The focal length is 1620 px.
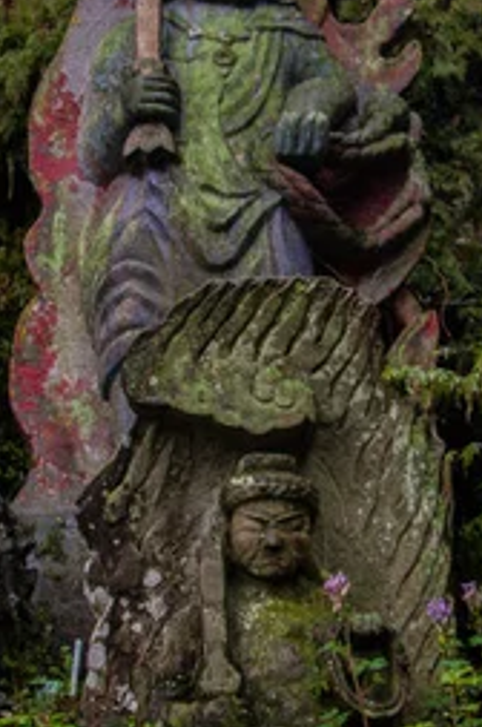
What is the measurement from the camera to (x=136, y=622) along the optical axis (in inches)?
153

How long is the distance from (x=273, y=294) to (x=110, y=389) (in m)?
1.24

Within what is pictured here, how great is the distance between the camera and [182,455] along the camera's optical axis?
13.5ft

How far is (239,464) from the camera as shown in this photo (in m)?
4.07

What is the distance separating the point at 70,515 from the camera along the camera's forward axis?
5858mm

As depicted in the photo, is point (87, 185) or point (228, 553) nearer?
point (228, 553)

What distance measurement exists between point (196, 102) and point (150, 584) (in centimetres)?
250

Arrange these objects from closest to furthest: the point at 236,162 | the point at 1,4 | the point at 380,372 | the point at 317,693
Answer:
the point at 317,693, the point at 380,372, the point at 236,162, the point at 1,4

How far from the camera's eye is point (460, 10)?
823cm

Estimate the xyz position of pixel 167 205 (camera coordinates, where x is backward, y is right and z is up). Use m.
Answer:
(-5.67, -0.26, 0.55)

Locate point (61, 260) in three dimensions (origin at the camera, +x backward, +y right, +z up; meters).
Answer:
(-6.18, -0.68, 0.39)

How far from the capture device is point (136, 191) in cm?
574

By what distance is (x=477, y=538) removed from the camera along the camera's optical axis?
5.69 meters

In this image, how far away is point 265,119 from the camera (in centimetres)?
594

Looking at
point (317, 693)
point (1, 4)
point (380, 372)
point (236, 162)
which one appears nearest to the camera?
point (317, 693)

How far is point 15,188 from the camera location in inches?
312

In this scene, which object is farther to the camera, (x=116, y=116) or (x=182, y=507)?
(x=116, y=116)

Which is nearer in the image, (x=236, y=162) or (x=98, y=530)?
(x=98, y=530)

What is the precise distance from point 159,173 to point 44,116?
3.06ft

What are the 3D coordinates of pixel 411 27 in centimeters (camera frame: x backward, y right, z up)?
(-669, 71, 140)

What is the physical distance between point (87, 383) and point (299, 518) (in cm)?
212

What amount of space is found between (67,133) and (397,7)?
1.45 m

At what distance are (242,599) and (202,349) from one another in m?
0.66
